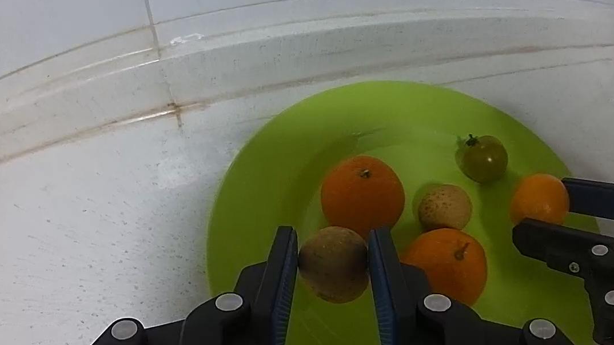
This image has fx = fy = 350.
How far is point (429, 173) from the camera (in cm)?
20.5
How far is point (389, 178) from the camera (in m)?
0.165
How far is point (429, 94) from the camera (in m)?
0.231
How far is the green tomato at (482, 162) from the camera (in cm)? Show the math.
True size ~ 2.8 cm
Endpoints: (482, 183), (483, 135)
Apparent size = sqrt((483 - 482)**2 + (183 - 135)**2) = 48 px
Depth = focal length * true size / apparent size = 350 * 2.8 / 48 = 20.4 cm
